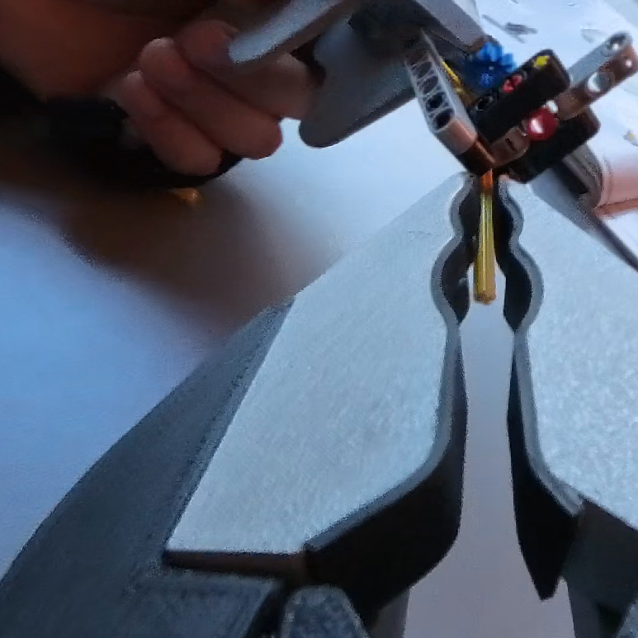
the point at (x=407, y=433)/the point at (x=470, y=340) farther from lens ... the point at (x=470, y=340)
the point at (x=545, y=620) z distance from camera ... 8 inches
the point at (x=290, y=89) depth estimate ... 9 inches
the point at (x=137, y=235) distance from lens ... 10 inches
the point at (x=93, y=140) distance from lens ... 10 inches
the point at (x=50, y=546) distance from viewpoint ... 3 inches
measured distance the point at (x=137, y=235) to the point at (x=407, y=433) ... 8 inches
